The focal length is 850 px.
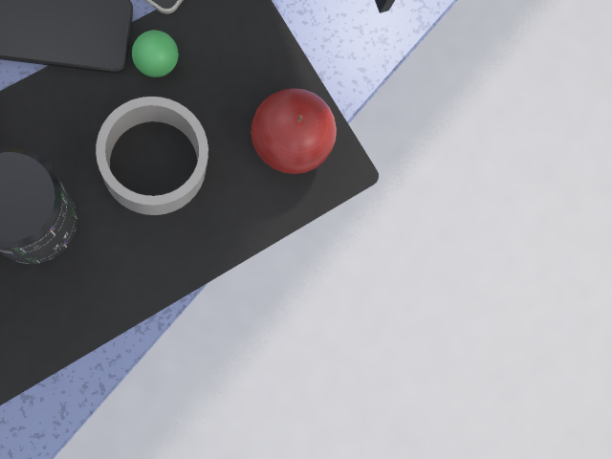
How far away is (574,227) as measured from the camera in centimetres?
148.8

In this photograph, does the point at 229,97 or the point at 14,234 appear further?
the point at 229,97

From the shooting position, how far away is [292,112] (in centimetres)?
69.1

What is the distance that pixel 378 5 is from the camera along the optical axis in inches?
26.27

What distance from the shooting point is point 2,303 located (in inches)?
27.40

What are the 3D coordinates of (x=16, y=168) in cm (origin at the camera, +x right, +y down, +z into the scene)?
(-21.0, -4.4, 60.7)

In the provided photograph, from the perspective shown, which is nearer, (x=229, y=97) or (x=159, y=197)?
(x=159, y=197)

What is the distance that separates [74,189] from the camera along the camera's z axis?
72.0 centimetres

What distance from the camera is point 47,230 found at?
0.607 metres

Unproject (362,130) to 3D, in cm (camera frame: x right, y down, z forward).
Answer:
(9.7, -16.9, 145.7)

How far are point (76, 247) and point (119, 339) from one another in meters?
0.087

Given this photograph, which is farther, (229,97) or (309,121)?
(229,97)

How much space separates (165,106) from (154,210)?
0.087m

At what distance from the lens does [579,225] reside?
149.0cm

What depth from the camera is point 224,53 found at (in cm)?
75.9

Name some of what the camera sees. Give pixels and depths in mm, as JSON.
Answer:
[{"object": "ball", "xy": [155, 54], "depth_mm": 709}]

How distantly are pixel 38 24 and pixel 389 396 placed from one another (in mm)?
885

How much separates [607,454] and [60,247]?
108.8 cm
